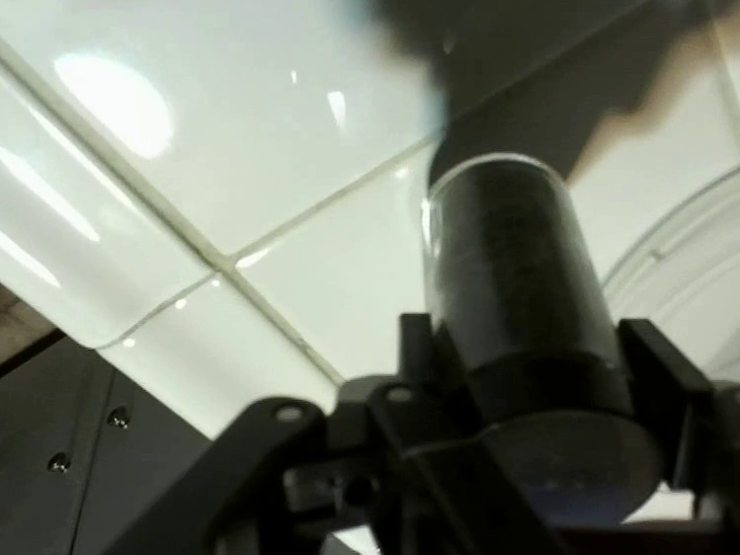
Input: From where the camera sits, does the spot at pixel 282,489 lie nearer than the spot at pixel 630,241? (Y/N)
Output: Y
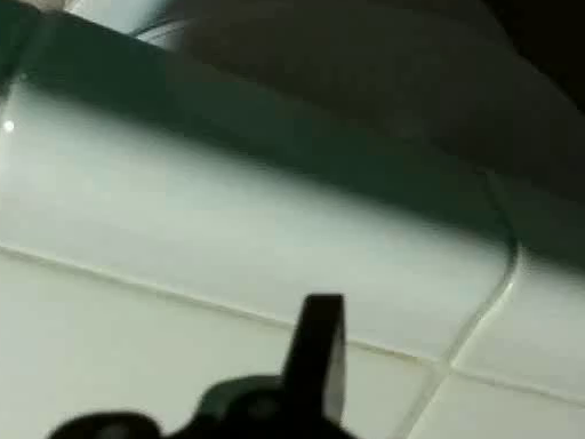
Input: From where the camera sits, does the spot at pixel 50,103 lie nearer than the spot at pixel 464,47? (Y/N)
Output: Y
